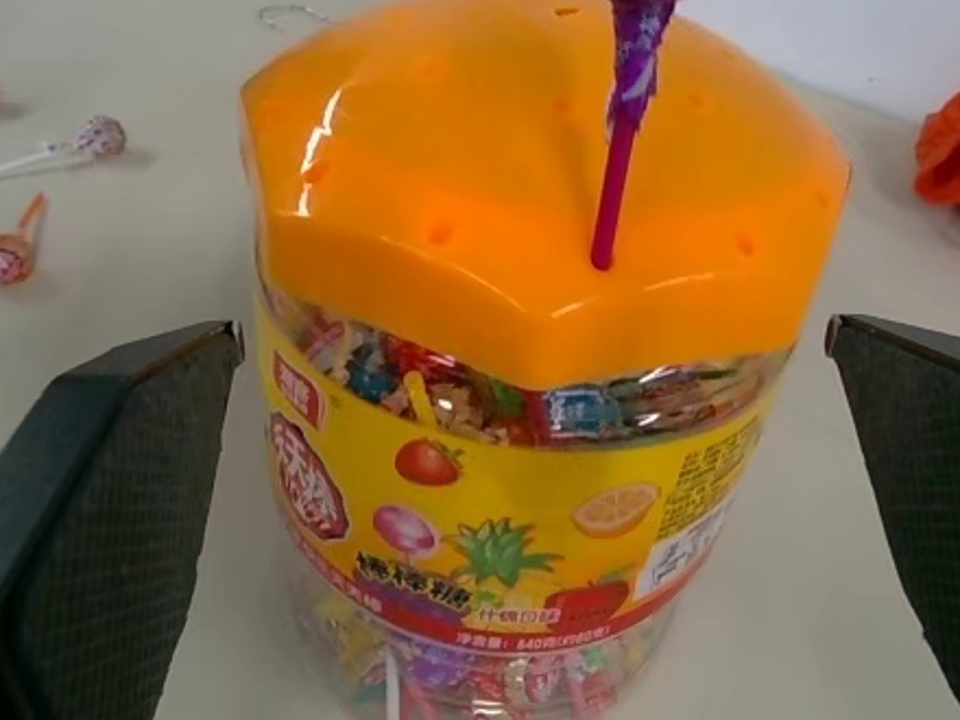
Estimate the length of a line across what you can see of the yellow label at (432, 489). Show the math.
True size ≈ 12.0 cm
Edge pixels: (272, 462), (715, 537)
Size in the image = √((715 - 272)² + (537 - 462)²) = 449 px
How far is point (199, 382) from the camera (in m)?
0.088
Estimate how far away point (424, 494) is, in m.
0.196
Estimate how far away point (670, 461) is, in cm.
19.1
